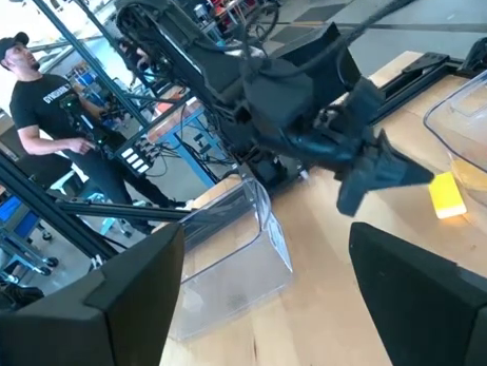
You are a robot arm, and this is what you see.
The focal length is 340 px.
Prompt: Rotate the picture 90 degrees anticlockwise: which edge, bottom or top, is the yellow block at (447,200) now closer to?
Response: Top.

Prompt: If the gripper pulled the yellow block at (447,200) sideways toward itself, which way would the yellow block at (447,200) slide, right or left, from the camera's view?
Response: Left.

